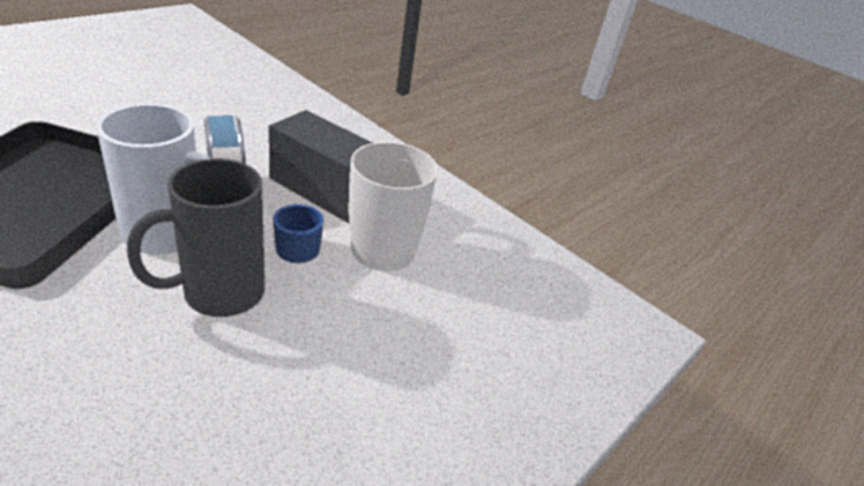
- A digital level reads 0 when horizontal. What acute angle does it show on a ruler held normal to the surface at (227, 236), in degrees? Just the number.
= 0
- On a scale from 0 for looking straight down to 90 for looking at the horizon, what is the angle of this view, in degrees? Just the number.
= 52
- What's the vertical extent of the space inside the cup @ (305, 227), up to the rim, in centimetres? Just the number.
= 3.0
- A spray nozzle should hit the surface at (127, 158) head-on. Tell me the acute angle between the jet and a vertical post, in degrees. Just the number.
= 90
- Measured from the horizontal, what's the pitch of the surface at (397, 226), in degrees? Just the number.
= 87
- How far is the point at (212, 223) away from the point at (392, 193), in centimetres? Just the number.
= 14.9
